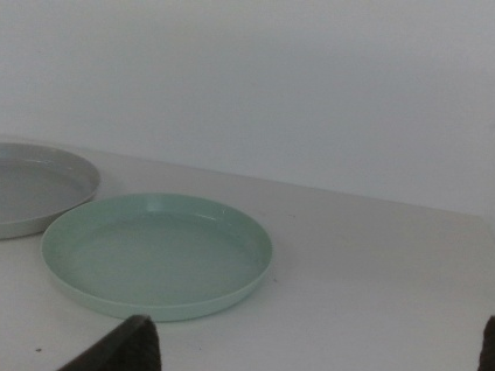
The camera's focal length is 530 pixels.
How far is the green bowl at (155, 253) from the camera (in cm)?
41.8
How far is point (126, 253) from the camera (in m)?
0.449
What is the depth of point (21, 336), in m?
0.343
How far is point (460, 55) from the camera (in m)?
0.564
